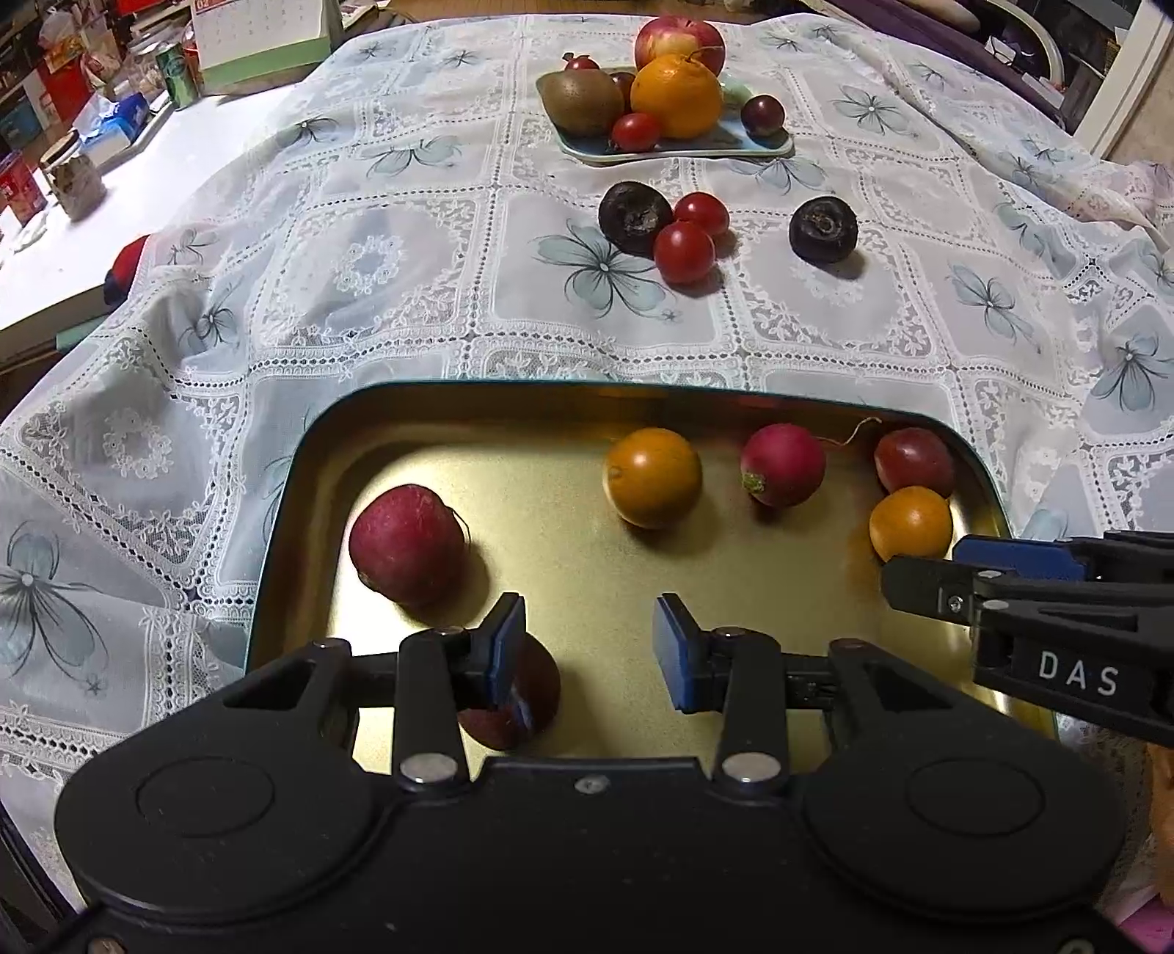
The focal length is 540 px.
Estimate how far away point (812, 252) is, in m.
0.289
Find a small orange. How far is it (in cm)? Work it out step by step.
Location: (650, 468)
Edge pixels: (626, 437), (680, 518)
Size in pixels = sqrt((680 - 626)**2 + (518 - 437)**2) = 97 px
True size ~ 3.7 cm
Distance = focal length * true size / size in pixels = 540 * 3.7 / 97 = 20.6 cm
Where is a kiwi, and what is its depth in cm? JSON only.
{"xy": [585, 104], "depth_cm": 32.3}
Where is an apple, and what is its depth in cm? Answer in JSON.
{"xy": [666, 34], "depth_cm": 32.7}
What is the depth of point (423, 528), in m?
0.181
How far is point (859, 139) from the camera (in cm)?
37.4
